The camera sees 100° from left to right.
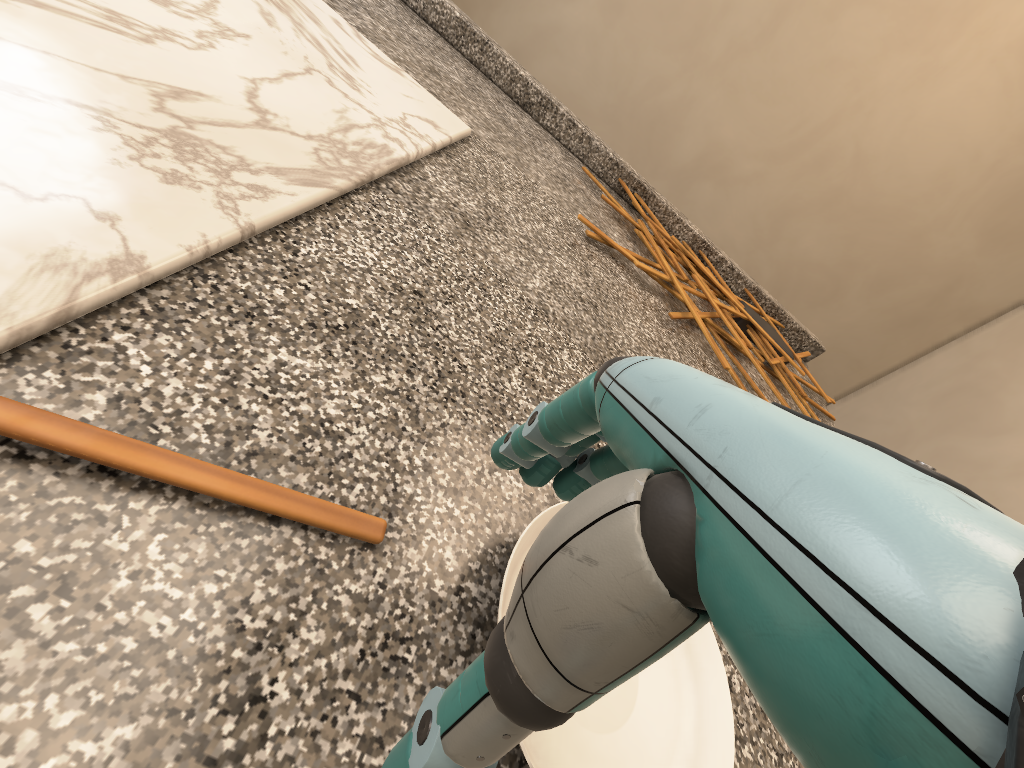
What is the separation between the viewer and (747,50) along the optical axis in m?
1.68

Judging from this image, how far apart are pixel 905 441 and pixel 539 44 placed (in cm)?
240.6

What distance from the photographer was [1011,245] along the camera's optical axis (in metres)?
1.82

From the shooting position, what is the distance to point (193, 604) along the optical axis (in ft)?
0.87

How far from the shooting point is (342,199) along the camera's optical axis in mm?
577

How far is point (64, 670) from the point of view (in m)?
0.22

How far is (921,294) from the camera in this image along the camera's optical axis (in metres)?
2.02

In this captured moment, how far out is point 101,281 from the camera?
0.32 metres

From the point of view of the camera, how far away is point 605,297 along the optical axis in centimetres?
89.2

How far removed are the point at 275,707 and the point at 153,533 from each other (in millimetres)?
131

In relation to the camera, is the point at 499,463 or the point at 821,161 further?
the point at 821,161

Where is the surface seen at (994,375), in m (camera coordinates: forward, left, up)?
(1.852, -2.064, 0.036)

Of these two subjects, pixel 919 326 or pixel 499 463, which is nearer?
pixel 499 463

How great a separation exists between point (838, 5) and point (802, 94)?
0.27m

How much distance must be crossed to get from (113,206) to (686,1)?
6.814 feet

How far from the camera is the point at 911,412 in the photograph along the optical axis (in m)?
2.05

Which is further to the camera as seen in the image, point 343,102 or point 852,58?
point 852,58

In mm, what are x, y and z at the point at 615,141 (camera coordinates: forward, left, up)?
(1973, -472, 1105)

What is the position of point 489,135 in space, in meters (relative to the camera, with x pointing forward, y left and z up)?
(1.047, 0.054, 0.601)

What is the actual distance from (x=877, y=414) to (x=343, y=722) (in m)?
2.73

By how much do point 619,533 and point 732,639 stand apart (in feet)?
0.08

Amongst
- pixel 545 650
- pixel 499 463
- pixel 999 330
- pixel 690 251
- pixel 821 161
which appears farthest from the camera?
pixel 999 330

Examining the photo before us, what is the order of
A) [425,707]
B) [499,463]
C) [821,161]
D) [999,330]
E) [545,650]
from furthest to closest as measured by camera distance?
[999,330] → [821,161] → [499,463] → [425,707] → [545,650]
